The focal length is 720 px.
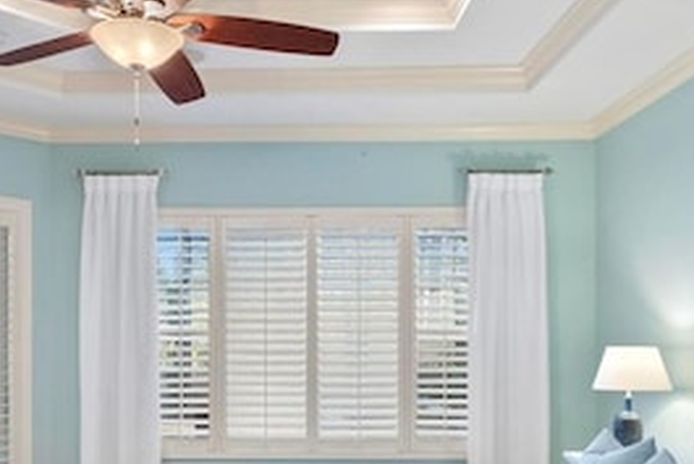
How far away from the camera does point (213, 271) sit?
493 centimetres

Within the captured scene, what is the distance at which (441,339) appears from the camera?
5.00 meters

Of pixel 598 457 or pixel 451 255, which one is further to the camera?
pixel 451 255

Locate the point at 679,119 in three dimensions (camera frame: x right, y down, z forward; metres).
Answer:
(1.75, -0.56, 4.21)

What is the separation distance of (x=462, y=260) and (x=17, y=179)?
310 centimetres

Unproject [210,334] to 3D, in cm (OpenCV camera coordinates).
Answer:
(-96, 72, 487)

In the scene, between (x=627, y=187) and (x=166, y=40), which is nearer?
(x=166, y=40)

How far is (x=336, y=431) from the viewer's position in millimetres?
4849

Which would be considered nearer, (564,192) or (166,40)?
(166,40)

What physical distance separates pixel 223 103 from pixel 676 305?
2.86 metres

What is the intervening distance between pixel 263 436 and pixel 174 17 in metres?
3.15

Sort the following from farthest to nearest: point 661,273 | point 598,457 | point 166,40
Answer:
point 661,273 > point 598,457 > point 166,40

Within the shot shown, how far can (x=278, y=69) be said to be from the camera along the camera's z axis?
4325mm

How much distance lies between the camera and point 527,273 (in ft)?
16.4

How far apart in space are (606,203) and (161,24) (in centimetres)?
358

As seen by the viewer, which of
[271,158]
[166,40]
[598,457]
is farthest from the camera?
[271,158]

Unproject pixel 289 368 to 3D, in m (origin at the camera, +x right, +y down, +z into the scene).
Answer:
(-0.42, 0.96, 4.88)

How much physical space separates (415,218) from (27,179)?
2682 mm

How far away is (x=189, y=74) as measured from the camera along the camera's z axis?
288 centimetres

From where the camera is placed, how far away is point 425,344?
4994mm

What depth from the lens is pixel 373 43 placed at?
400 cm

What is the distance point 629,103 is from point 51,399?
419 cm

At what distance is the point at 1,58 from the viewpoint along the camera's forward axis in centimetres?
270
